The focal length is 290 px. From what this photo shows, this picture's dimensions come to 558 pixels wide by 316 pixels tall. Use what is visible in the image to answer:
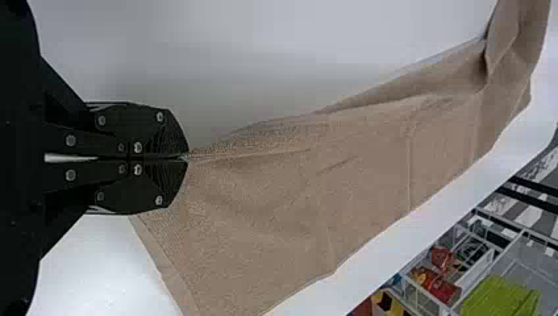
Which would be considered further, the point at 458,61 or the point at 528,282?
the point at 528,282

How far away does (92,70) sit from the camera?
0.206 m

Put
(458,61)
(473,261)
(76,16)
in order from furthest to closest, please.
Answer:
1. (473,261)
2. (458,61)
3. (76,16)

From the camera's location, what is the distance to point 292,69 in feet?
0.957

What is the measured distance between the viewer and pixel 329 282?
44.9 centimetres

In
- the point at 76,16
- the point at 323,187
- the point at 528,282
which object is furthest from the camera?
the point at 528,282

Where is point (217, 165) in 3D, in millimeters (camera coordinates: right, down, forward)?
(-63, 8, 276)

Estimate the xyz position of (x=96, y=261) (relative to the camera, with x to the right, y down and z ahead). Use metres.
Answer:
(-0.165, 0.092, 0.250)

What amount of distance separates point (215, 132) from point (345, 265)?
318 mm

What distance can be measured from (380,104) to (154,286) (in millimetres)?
334

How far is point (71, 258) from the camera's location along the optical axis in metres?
0.239

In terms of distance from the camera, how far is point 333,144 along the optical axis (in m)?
0.350

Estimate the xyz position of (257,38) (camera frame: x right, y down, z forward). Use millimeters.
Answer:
(-24, -109, 262)

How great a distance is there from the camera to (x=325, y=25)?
0.295 metres

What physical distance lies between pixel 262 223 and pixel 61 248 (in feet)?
0.605

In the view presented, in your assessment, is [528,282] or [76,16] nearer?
[76,16]

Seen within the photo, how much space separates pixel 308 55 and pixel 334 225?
22.9cm

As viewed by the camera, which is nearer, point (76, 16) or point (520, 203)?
point (76, 16)

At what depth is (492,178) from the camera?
2.187 feet

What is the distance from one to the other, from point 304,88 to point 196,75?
11.5cm

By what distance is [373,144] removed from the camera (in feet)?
1.280

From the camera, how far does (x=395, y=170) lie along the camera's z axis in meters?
0.433

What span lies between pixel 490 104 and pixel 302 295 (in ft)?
1.537
